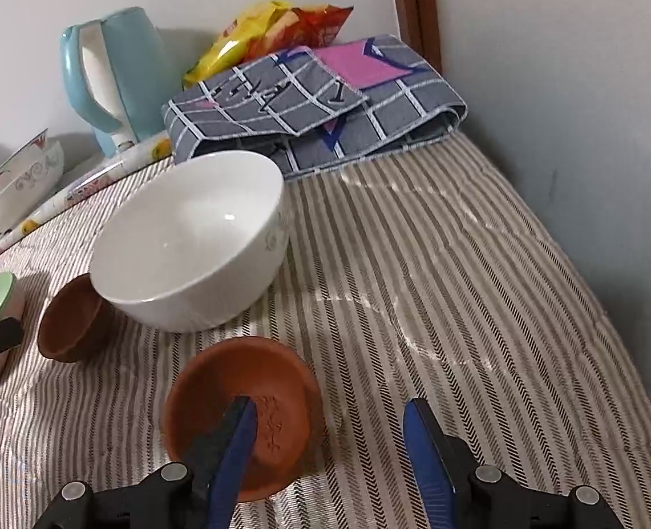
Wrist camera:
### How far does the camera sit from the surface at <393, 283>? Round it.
20 cm.

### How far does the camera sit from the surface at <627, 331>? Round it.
25 cm.

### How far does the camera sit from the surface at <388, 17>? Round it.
48 cm.

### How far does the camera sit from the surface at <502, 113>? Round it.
39 cm.

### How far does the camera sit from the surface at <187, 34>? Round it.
44 cm.

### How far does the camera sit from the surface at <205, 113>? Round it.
29 cm.

